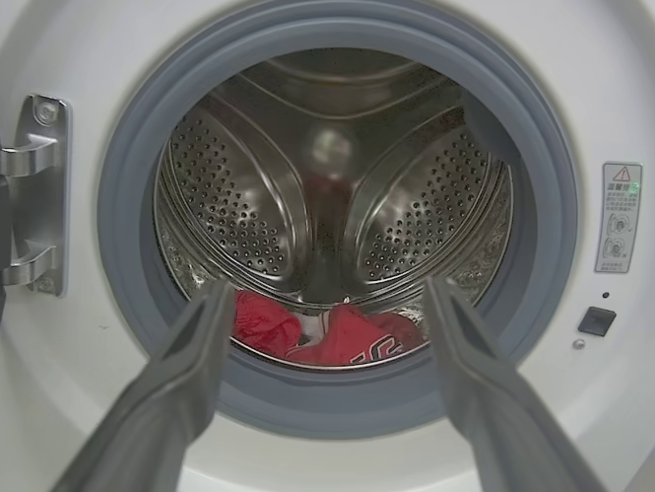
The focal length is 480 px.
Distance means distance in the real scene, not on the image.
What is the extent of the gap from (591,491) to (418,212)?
0.715m

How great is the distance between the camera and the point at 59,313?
1.231 ft

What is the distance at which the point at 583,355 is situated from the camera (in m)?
0.385

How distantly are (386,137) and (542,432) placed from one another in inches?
26.51

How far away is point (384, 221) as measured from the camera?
76.0 centimetres

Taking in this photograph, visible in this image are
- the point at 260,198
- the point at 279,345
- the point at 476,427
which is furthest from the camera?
the point at 260,198

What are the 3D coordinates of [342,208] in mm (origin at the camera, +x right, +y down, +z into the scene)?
(22, -57, 754)

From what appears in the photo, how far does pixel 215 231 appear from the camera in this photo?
766 millimetres

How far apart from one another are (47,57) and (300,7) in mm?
160

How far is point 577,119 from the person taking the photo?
0.314 meters

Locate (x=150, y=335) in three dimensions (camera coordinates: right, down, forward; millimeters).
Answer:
(-138, 70, 379)

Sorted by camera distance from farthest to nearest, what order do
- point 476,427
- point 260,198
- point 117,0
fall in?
point 260,198
point 117,0
point 476,427

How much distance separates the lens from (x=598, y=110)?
0.311 m

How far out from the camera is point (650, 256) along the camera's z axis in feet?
1.141

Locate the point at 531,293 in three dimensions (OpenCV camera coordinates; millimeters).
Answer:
(155, 36, 365)

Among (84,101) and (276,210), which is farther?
(276,210)

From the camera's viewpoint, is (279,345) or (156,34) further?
(279,345)

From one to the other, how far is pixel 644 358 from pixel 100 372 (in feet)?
1.416

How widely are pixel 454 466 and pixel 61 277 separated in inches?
14.38

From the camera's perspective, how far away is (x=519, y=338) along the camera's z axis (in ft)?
1.245

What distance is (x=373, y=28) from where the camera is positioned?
11.50 inches

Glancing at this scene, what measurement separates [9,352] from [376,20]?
0.354 m
